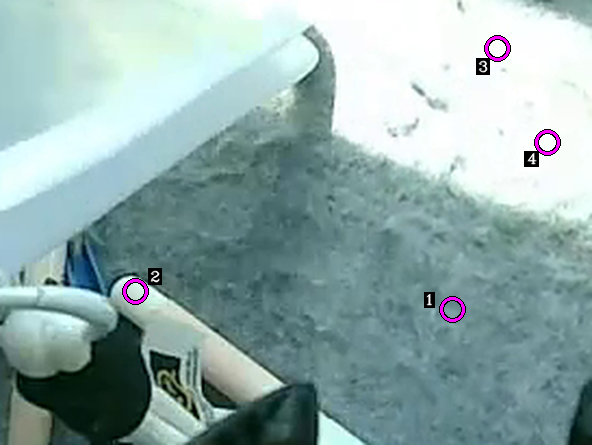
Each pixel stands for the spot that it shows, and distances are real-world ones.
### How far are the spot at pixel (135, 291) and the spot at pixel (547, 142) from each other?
about 13.3 cm

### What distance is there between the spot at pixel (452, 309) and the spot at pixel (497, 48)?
about 9.0 cm

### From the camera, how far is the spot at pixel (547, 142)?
about 30.0 cm

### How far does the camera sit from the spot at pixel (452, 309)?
about 28.3 cm

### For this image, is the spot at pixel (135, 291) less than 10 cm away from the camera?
no

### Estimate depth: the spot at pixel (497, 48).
about 31.4 cm

